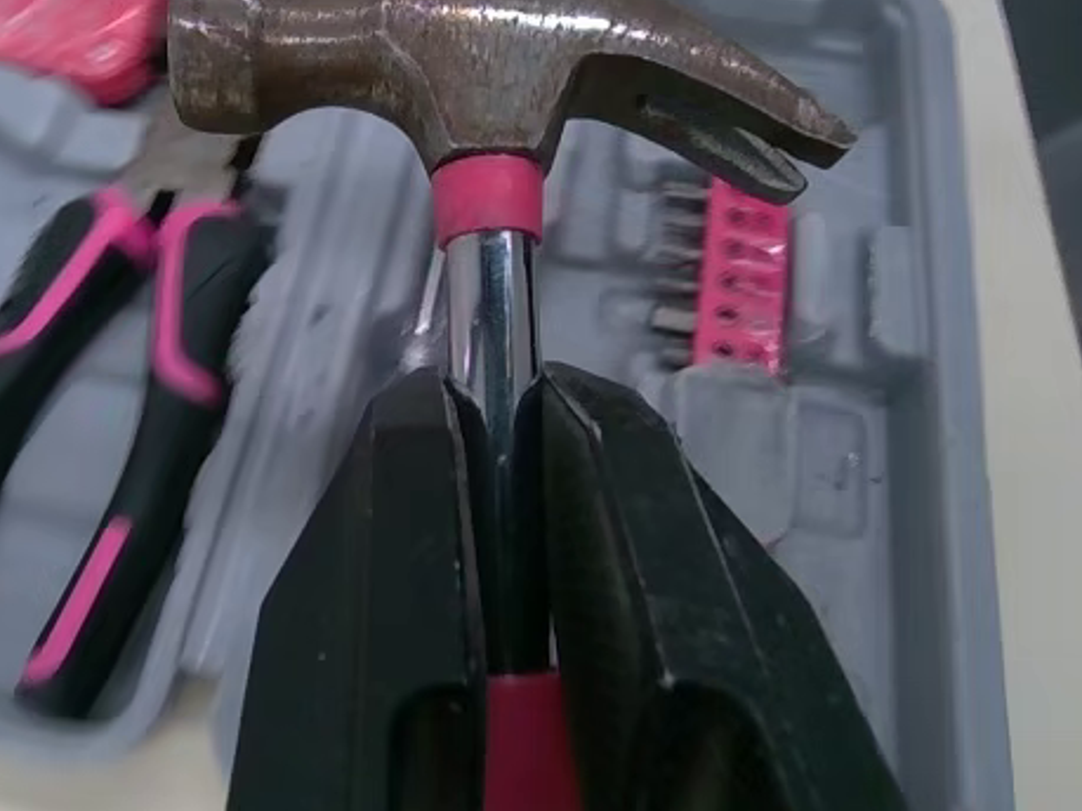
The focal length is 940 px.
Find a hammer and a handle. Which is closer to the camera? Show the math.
Hammer: pixel (474, 43), depth ≈ 10.3 cm
Handle: pixel (213, 248), depth ≈ 18.3 cm
Comparison: 10.3 < 18.3
Answer: hammer
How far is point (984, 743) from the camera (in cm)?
14.1
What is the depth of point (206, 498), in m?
0.164
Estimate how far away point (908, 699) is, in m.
0.153
